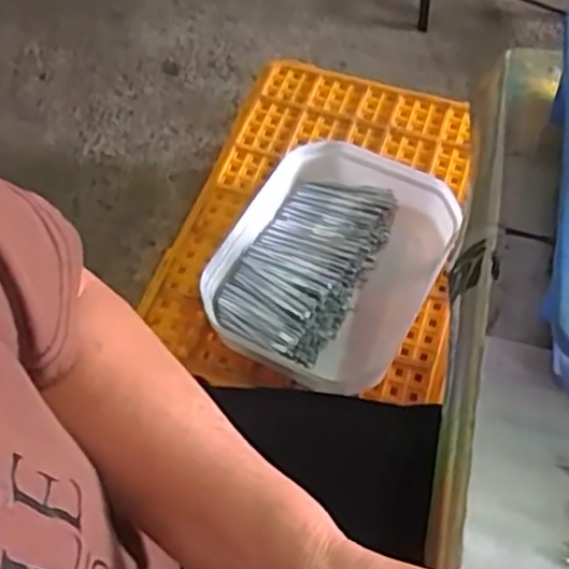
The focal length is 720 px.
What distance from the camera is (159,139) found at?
1.39 meters

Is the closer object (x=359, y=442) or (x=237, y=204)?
(x=359, y=442)

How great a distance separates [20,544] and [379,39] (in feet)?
4.72

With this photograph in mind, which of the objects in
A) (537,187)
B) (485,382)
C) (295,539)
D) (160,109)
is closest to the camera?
(295,539)

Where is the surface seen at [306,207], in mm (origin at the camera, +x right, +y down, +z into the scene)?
(28, -94, 858)

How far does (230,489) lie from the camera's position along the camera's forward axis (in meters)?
0.31

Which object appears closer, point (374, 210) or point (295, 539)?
point (295, 539)

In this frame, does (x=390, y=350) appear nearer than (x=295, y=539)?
No

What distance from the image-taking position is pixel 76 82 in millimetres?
1494

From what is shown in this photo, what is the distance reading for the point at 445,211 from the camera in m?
0.83

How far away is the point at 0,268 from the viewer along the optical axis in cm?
29.9

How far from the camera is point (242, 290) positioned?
0.79 m

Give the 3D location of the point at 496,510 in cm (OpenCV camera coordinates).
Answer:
(11.9, 12.5, 39.9)

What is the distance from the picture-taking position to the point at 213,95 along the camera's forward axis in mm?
1468

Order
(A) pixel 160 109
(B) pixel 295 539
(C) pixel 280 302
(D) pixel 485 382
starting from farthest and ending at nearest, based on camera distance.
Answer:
1. (A) pixel 160 109
2. (C) pixel 280 302
3. (D) pixel 485 382
4. (B) pixel 295 539

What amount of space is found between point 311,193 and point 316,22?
0.82 m

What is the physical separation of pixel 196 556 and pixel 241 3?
1.55m

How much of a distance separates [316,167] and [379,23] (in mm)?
826

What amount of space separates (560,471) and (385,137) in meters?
0.64

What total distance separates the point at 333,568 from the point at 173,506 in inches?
3.13

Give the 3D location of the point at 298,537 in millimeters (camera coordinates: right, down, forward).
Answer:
(6, 99, 289)

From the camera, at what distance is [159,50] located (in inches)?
62.87

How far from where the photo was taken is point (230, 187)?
93.4cm
